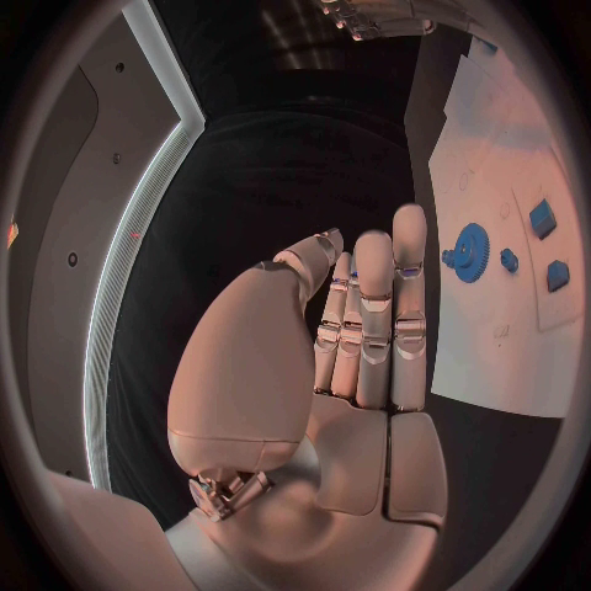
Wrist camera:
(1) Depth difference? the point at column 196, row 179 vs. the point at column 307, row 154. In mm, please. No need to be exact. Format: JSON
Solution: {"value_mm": 170}
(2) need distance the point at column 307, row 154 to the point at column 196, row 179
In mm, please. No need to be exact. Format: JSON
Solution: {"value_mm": 739}
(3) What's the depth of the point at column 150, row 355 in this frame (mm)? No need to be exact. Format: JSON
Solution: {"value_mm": 680}
